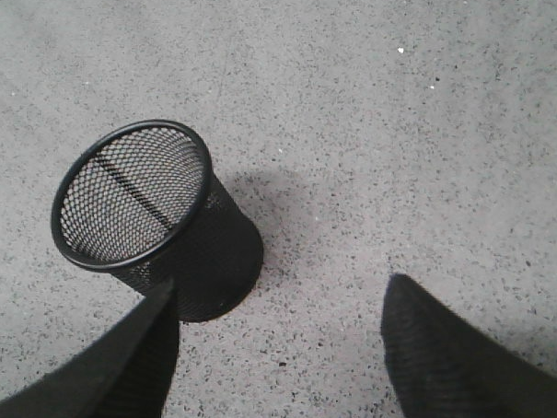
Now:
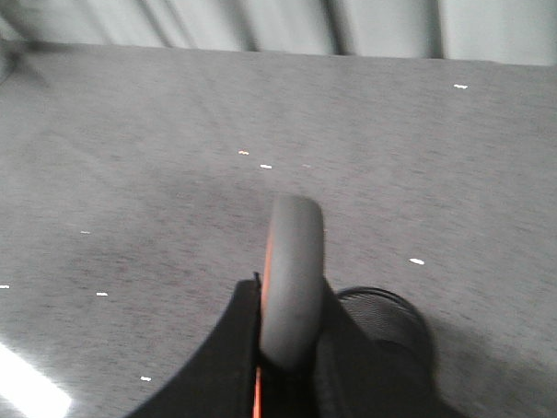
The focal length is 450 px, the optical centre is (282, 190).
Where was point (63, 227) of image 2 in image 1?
out of view
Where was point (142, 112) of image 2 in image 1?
out of view
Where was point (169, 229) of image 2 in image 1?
out of view
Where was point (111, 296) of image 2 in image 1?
out of view
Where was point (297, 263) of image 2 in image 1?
moved
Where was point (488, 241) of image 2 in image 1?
[279, 90]
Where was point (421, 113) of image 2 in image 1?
[199, 2]
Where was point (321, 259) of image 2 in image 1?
moved
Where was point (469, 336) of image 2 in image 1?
[275, 178]
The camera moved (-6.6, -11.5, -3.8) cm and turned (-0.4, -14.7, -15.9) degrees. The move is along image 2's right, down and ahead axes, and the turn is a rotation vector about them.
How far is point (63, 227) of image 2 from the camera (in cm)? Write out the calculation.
Same point in image 1: out of view, so can't triangulate
Estimated depth ≈ 59.8 cm
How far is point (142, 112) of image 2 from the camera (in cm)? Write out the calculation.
Same point in image 1: out of view, so can't triangulate
Estimated depth ≈ 71.3 cm
